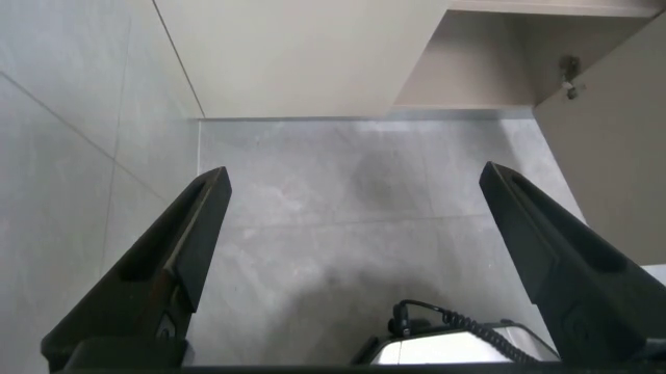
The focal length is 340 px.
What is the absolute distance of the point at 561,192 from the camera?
89.8cm

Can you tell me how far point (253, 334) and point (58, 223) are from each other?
1.655 feet

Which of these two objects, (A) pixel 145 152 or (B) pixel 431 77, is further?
(B) pixel 431 77

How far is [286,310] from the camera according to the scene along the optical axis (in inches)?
28.44

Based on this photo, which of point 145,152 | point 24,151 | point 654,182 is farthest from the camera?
point 654,182

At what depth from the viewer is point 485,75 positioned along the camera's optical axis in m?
0.806

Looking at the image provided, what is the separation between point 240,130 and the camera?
0.808m

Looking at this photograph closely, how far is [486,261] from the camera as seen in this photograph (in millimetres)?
815

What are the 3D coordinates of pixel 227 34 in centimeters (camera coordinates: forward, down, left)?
(48.0, -22.1, 14.7)

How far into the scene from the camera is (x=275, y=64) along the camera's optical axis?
0.557 m

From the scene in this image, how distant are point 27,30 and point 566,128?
2.936 ft

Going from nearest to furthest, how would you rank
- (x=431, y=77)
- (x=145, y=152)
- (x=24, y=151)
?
(x=24, y=151) → (x=145, y=152) → (x=431, y=77)

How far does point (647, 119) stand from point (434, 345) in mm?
544

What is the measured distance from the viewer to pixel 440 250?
806mm

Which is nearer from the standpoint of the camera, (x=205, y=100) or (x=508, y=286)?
(x=205, y=100)

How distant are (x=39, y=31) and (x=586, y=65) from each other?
0.865m

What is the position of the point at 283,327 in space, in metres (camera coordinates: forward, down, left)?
(0.712, 0.290, 0.100)

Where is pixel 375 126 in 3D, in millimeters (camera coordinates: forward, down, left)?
(874, -165, -114)

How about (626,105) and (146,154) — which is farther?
(626,105)

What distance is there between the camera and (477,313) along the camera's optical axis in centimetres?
77.6

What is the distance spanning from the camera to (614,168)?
2.157 feet

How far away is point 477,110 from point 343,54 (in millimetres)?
488

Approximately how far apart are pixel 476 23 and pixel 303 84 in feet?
1.724
